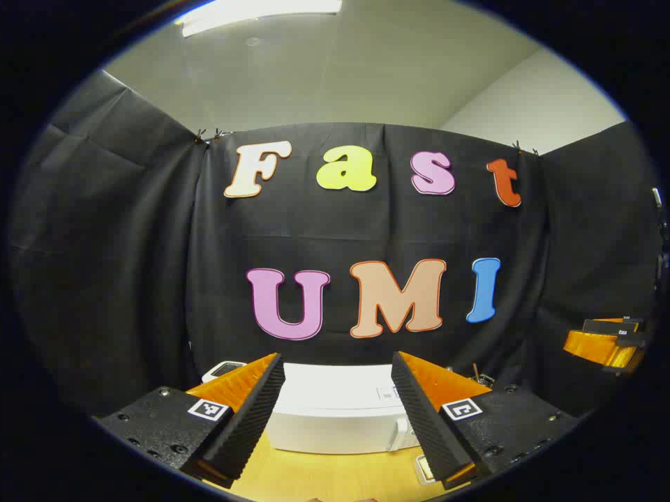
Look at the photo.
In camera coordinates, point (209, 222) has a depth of 806 mm.
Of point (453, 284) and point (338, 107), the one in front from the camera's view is point (453, 284).
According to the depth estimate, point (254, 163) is 854 mm from the camera.
